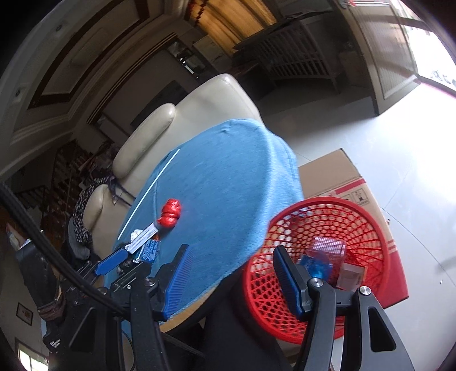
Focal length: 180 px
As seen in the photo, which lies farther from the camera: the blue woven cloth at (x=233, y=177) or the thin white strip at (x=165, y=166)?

thin white strip

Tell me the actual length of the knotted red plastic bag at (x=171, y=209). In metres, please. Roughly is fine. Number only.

0.08

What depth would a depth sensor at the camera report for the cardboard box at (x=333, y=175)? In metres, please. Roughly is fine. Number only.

0.42

